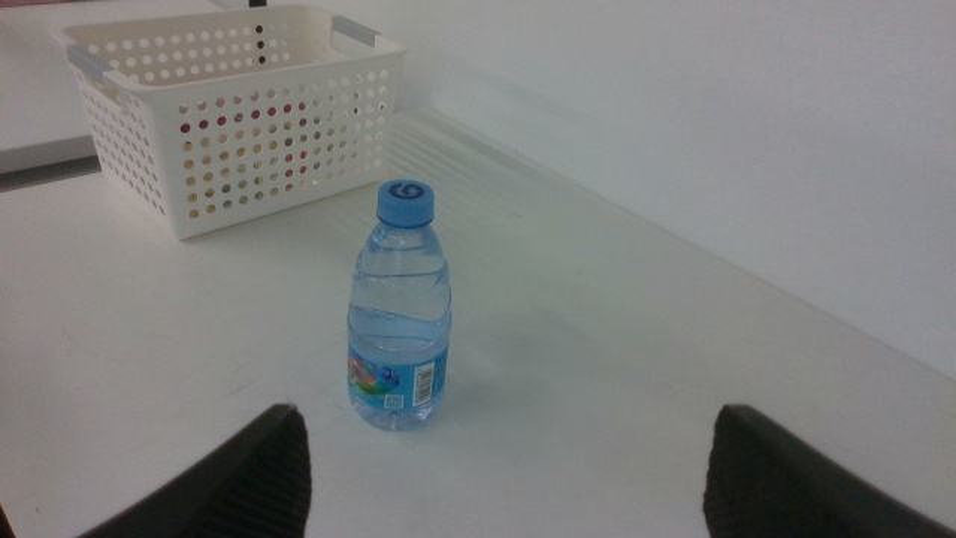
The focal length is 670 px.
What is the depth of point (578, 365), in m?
0.52
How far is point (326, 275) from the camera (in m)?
0.58
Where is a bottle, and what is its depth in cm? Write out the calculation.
Position in the image: (399, 301)
Opposite edges: (350, 304), (450, 304)
Apparent span = 450 - 350 = 100 px
True span ≈ 5.8 cm
Depth = focal length * true span / apparent span = 670 * 5.8 / 100 = 38.9 cm
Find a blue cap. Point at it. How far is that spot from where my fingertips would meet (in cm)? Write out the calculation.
Where the fingertips would meet: at (515, 448), depth ≈ 11.9 cm
Blue cap: at (407, 196), depth ≈ 36.5 cm
Forward = object depth - fingertip depth = 36.5 - 11.9 = 24.6 cm
Right of the fingertips ≈ -4.5 cm
Down from the fingertips ≈ -7.0 cm
Straight-line distance = sqrt(forward^2 + right^2 + down^2) = sqrt(24.6^2 + (-4.5)^2 + (-7.0)^2) = 26.0 cm
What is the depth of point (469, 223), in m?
0.69
